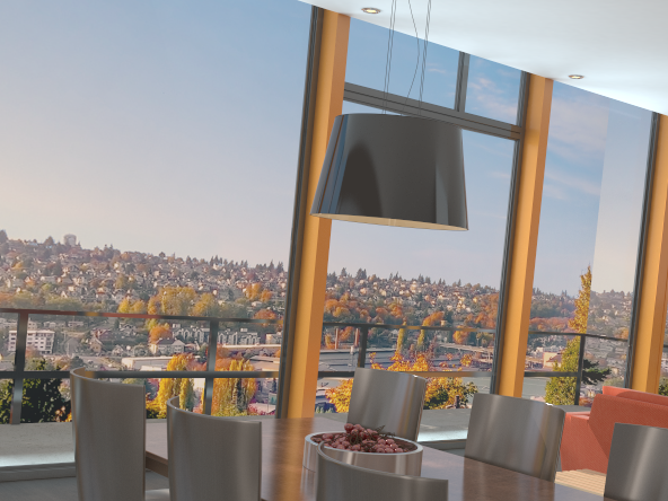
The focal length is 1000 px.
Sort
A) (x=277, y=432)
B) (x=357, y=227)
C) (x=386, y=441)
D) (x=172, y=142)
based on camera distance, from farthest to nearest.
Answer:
(x=357, y=227), (x=172, y=142), (x=277, y=432), (x=386, y=441)

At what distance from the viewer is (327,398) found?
7.34 m

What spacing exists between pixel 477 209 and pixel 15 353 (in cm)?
392

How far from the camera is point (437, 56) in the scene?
786cm

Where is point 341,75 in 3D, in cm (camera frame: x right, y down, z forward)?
(6, -121, 704)

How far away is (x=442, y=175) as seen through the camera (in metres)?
3.36

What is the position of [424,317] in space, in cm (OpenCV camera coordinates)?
(72, 53, 791)

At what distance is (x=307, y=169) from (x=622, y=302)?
3998 mm

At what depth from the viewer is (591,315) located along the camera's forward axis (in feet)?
30.4

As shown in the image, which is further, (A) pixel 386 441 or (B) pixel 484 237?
(B) pixel 484 237

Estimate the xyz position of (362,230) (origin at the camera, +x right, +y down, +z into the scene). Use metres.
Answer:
(0.22, -0.15, 7.48)

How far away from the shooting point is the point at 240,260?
6830 mm

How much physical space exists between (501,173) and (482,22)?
73.4 inches

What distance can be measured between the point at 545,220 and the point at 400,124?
5.67 metres

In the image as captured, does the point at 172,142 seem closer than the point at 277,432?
No

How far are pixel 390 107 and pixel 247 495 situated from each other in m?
5.04

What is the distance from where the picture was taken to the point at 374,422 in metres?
4.59

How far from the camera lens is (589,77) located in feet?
26.8

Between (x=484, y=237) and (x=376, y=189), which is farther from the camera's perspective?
(x=484, y=237)

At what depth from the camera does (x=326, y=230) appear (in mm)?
7022

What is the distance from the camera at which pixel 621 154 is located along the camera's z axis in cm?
939

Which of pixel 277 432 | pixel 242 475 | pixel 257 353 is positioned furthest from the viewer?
pixel 257 353

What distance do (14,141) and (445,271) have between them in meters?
3.54
